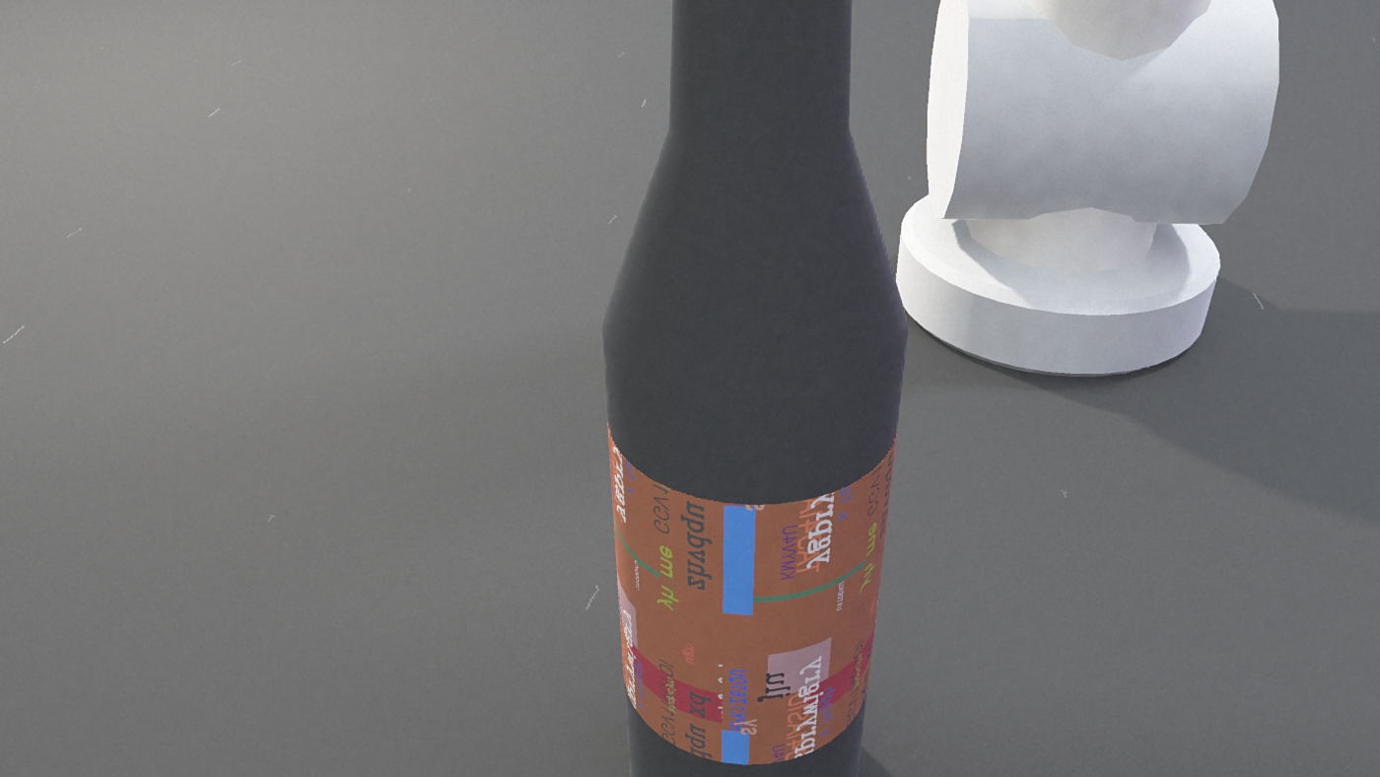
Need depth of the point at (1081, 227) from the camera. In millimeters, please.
442 mm
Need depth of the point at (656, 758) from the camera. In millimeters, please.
264 mm
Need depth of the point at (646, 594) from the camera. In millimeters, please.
236 mm
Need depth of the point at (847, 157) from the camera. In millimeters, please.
194 mm
